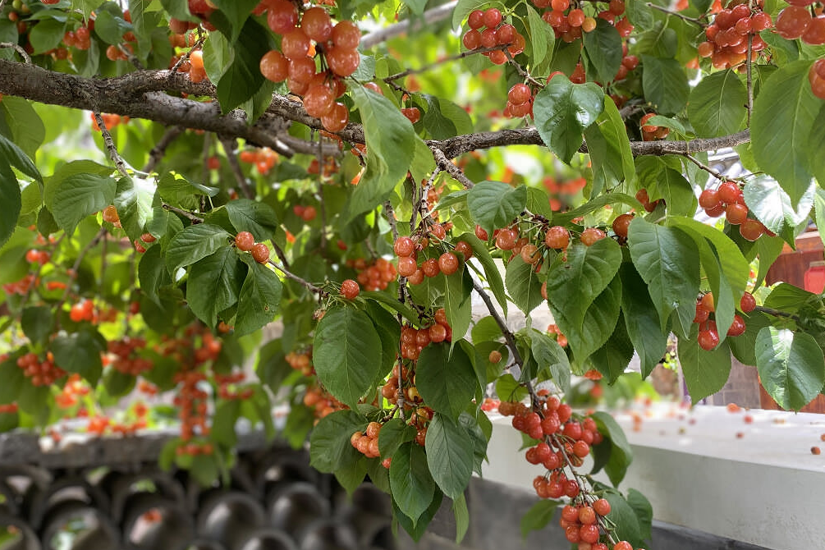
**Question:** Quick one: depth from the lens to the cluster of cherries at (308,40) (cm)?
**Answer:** About 69.3 centimeters from the camera.

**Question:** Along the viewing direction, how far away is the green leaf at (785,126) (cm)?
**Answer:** Around 72.5 centimeters.

